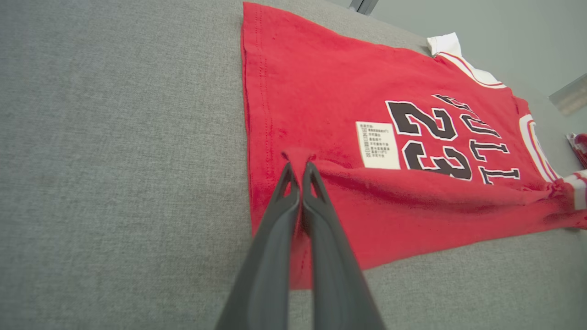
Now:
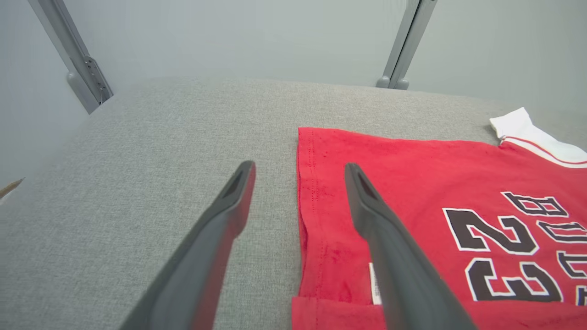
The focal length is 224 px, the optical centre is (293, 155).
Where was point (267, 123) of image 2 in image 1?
[211, 12]
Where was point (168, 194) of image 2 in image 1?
[59, 78]
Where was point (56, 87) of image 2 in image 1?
out of view
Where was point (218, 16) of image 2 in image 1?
out of view
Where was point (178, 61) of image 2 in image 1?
out of view
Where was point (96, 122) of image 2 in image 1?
out of view
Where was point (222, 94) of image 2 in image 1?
out of view
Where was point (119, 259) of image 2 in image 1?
out of view
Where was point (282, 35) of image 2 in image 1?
out of view
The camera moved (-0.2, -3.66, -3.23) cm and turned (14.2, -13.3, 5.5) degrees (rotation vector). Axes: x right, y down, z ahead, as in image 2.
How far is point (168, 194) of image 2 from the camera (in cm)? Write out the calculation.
In image 1: (59, 78)
Lens distortion: too large to triangulate
Depth by eye ≈ 21.8 cm
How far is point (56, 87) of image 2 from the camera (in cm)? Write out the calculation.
In image 1: out of view, so can't triangulate
Depth by eye ≈ 57.9 cm
